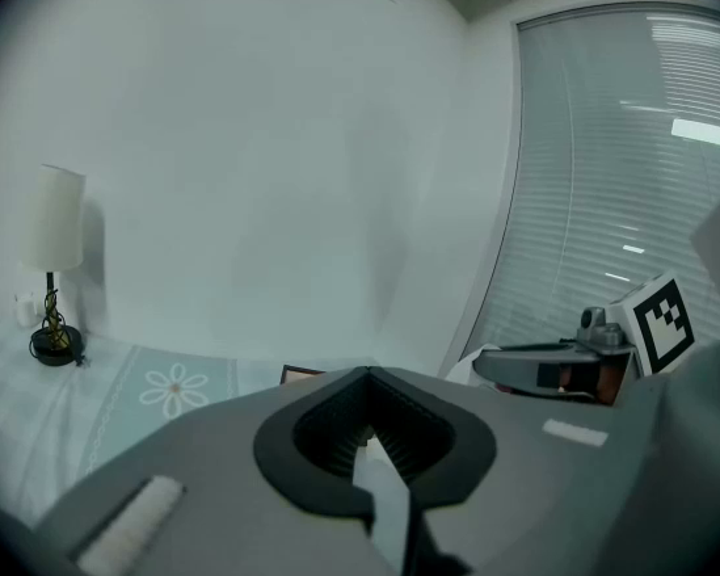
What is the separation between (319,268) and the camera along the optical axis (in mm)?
549

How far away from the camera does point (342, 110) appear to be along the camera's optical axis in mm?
430

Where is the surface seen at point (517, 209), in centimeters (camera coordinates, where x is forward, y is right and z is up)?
(41.2, 41.7, 20.7)

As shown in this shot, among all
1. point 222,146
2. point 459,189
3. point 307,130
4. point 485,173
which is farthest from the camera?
point 459,189

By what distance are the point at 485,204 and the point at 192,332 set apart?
33.74 inches

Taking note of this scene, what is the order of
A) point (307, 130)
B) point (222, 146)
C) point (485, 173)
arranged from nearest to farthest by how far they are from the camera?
point (222, 146), point (307, 130), point (485, 173)

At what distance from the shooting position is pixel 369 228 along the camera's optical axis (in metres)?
0.59

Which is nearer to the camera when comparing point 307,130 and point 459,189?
point 307,130

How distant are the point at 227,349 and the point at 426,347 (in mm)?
565

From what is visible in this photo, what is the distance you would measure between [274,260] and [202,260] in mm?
172

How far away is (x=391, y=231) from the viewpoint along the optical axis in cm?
63.5

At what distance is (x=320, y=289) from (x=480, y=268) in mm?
450

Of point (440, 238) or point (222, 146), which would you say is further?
point (440, 238)

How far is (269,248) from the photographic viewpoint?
0.47m

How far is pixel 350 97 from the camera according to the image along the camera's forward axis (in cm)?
42.4

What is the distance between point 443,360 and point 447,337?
0.213 feet

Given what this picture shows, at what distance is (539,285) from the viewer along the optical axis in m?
0.36

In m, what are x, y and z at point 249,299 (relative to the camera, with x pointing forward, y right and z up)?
(0.475, -0.281, -0.032)

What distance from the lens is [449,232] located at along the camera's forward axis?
22.15 inches

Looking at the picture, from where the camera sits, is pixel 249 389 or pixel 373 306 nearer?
pixel 249 389

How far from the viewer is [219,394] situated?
36.0 cm

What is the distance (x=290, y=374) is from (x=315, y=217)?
38.7 centimetres

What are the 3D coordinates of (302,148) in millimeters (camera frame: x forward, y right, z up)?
(422, -149, 345)
